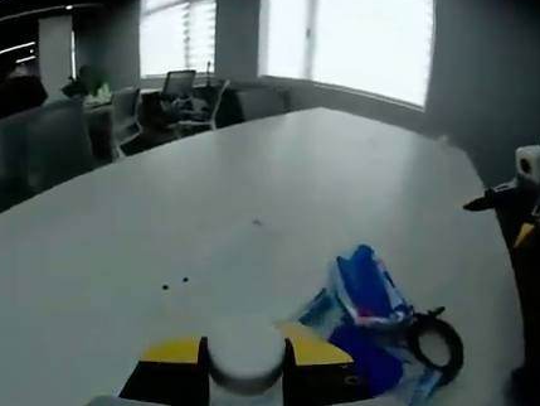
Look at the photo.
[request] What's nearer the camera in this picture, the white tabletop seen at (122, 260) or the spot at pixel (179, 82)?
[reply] white tabletop seen at (122, 260)
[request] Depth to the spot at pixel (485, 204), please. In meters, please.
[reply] 0.38
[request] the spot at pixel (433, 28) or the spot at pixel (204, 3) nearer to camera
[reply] spot at pixel (433, 28)
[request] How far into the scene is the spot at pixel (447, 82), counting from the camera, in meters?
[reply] 1.64
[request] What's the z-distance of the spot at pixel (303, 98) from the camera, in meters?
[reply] 2.48
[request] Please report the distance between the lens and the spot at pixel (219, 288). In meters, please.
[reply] 0.37
